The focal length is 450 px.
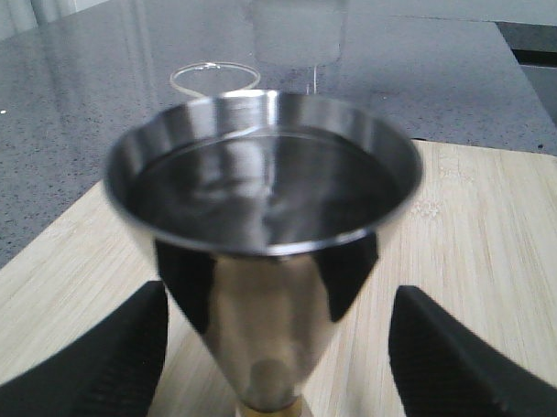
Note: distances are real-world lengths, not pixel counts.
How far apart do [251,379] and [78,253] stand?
0.157 m

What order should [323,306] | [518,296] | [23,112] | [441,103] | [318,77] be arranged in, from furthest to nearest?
1. [318,77]
2. [441,103]
3. [23,112]
4. [518,296]
5. [323,306]

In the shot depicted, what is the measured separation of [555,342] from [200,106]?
18.2cm

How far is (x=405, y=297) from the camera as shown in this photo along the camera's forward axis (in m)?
0.107

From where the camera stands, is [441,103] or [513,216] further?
[441,103]

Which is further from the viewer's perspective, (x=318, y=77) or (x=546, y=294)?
(x=318, y=77)

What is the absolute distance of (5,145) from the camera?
1.110 ft

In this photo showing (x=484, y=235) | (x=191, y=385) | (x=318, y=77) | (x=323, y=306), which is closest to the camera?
(x=323, y=306)

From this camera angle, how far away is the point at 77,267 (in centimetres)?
20.8

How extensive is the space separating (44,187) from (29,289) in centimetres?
11.7

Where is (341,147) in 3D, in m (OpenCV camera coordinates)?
(0.013, -0.013, 0.096)

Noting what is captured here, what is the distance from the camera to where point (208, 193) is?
0.097 metres

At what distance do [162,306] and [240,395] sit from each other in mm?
27

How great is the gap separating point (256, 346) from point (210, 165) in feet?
0.134

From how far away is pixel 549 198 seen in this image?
0.278 meters

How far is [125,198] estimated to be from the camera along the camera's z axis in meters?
0.076

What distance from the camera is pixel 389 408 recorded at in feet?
0.520

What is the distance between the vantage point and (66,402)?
6.4 cm

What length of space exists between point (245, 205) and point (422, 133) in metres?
0.301

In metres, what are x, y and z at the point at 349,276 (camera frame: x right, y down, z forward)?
(0.010, 0.010, 0.066)

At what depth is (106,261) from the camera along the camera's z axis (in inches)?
8.31

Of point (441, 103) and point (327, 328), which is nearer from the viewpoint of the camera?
point (327, 328)

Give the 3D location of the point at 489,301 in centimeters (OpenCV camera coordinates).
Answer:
(9.7, 4.2, 21.0)
